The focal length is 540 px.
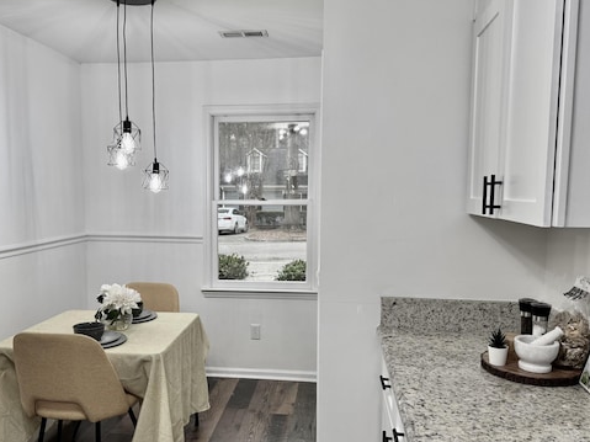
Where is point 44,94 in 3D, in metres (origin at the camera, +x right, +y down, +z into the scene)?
(-1.73, -0.88, 3.70)

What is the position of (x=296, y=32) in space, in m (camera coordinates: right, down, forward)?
(0.00, -1.17, 3.45)

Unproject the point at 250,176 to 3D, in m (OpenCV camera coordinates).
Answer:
(-0.35, -0.34, 4.24)

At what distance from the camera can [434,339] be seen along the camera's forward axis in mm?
2096

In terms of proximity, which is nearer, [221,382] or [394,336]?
[394,336]

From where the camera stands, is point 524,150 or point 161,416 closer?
point 524,150

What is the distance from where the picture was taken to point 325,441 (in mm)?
2256

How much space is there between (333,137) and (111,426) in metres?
2.31

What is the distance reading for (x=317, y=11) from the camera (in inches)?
120

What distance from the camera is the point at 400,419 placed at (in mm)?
1501

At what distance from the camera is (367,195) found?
2.19 meters

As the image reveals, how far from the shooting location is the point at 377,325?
221 cm

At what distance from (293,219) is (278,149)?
550mm

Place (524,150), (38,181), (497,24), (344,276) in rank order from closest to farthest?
1. (524,150)
2. (497,24)
3. (344,276)
4. (38,181)

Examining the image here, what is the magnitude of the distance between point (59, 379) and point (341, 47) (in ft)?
6.16

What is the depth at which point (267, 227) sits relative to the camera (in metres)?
4.25

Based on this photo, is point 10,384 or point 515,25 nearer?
point 515,25

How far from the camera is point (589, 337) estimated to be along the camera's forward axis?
1.69m

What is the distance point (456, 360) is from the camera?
185 centimetres

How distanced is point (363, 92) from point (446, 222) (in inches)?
23.6

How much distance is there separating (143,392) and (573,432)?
74.3 inches

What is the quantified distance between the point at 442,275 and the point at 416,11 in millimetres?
1020

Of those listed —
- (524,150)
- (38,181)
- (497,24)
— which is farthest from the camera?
(38,181)
